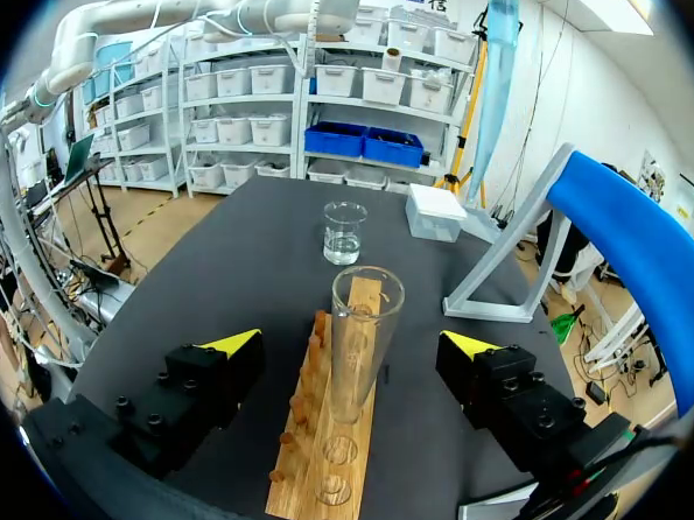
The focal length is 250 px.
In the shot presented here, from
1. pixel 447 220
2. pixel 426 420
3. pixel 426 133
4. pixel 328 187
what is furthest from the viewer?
pixel 426 133

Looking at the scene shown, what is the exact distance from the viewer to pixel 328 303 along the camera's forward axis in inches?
12.94

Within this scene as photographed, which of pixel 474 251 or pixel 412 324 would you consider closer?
pixel 412 324

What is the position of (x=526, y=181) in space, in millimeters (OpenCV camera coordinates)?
(1883, -802, 1979)

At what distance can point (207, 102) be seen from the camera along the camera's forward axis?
1475 millimetres

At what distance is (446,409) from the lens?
0.714 ft

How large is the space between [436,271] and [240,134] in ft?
6.254

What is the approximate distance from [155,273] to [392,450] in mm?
420

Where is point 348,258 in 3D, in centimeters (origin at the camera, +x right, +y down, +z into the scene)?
(0.2, -0.3, 38.7)

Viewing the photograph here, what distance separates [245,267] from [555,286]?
2352 millimetres

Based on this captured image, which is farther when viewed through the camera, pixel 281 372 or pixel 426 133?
pixel 426 133

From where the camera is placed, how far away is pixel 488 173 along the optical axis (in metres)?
2.020

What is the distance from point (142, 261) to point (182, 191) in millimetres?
1190

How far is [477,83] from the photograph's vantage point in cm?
109.3

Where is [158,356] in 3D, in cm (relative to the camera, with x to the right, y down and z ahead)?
(-23.3, 12.2, 22.0)

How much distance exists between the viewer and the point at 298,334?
11.25 inches

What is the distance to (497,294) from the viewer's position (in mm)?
367

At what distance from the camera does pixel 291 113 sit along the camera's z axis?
1750 mm

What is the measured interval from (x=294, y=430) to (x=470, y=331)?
257 mm

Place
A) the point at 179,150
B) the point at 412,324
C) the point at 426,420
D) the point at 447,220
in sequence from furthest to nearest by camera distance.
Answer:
the point at 179,150 > the point at 447,220 > the point at 412,324 > the point at 426,420

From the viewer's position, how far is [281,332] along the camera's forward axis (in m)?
0.283

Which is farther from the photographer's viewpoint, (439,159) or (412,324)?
(439,159)

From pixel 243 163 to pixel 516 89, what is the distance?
2710mm
